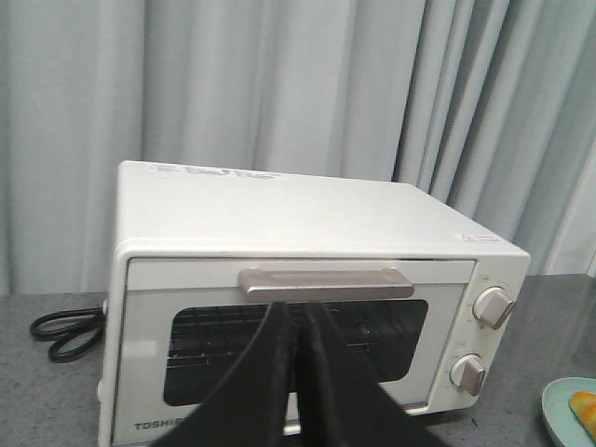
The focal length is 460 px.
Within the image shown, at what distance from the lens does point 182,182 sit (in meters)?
0.433

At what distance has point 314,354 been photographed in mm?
86

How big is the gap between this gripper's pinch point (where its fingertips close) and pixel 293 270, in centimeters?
22.7

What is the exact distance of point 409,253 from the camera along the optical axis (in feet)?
1.238

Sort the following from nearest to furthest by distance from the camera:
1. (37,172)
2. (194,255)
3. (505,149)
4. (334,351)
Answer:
(334,351)
(194,255)
(37,172)
(505,149)

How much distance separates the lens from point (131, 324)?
1.047ft

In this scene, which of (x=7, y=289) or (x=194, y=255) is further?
(x=7, y=289)

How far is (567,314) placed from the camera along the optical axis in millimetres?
790

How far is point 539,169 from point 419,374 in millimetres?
586

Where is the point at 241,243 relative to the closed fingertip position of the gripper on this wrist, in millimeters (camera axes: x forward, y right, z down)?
(214, -41, -5)

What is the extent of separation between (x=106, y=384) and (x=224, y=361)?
0.085m

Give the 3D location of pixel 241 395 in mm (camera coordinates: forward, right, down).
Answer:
(72, -9, 30)

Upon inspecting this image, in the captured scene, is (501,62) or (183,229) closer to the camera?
(183,229)

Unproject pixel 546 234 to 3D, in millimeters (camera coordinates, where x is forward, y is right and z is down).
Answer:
(918, 491, 58)

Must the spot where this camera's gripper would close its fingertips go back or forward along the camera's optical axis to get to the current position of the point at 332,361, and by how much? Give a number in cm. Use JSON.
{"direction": "back", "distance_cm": 3.3}

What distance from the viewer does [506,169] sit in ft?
2.739

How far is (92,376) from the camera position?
0.460 metres

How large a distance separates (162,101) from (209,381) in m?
0.362

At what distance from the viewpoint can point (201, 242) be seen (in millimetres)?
319

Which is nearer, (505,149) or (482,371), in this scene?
(482,371)

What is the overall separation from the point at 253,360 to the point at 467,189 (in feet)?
2.569

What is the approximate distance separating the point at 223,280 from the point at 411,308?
185 mm

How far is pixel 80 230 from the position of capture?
1.889ft

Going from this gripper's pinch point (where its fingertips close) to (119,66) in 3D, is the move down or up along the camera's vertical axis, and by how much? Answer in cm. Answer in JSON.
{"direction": "up", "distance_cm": 18.7}

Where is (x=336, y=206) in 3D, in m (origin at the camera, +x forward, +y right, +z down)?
(0.453, 0.038, 0.001)

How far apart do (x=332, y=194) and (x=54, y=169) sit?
0.329 m

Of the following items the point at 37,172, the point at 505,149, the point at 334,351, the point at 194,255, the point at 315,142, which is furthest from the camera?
the point at 505,149
